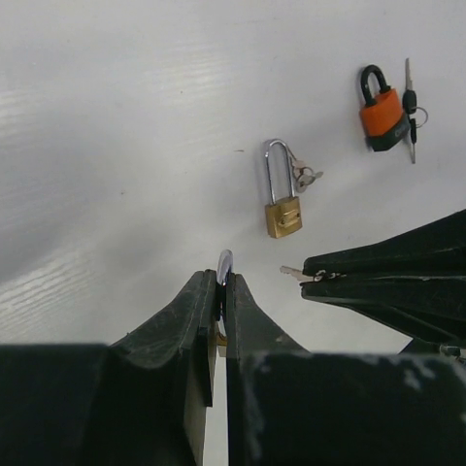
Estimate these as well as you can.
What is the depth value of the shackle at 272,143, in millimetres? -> 283 millimetres
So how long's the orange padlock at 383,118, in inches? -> 2.9 inches
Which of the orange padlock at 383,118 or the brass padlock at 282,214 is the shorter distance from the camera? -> the brass padlock
